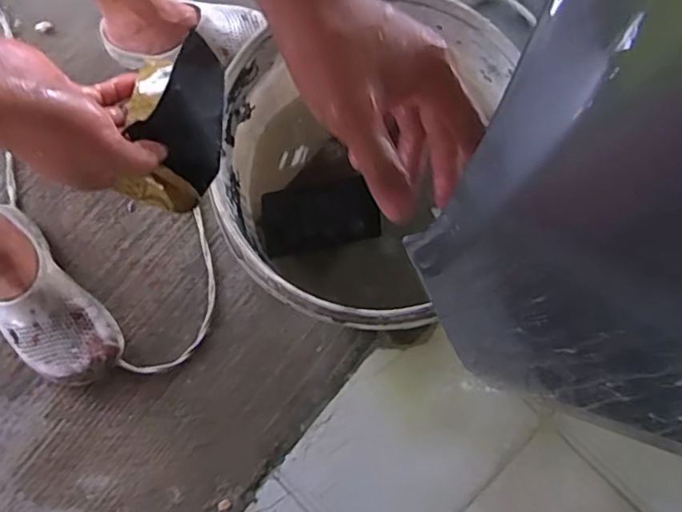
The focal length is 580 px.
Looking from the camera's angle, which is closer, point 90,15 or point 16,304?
point 16,304

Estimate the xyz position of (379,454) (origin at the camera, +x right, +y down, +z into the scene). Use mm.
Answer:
(50, 263, 765)

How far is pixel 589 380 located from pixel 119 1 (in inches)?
27.06

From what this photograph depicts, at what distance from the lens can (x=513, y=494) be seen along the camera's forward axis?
758mm

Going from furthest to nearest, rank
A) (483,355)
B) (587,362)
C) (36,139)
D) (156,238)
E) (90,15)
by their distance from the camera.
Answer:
1. (90,15)
2. (156,238)
3. (483,355)
4. (587,362)
5. (36,139)

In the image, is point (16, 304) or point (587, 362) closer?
point (587, 362)

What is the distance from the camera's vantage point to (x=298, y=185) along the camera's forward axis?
63.6cm

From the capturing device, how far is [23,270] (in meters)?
0.723

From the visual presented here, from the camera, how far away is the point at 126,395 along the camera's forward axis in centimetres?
78.0

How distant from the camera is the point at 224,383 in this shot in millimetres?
777

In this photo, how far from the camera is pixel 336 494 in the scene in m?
0.752

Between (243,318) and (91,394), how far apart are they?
22.7cm

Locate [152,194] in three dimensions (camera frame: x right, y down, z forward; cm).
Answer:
(-12.9, -4.2, 39.6)

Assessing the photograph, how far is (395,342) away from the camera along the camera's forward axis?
0.782 metres

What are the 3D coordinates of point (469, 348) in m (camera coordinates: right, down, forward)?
(0.102, 0.074, 0.461)

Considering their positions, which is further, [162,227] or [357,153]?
[162,227]

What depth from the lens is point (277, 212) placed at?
635 mm

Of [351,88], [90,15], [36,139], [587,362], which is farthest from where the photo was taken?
[90,15]

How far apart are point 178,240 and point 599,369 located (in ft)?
1.982

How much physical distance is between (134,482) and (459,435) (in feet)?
1.417

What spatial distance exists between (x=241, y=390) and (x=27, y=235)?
0.351 meters

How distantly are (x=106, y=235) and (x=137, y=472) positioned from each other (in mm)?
324

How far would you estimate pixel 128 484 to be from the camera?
0.754 meters
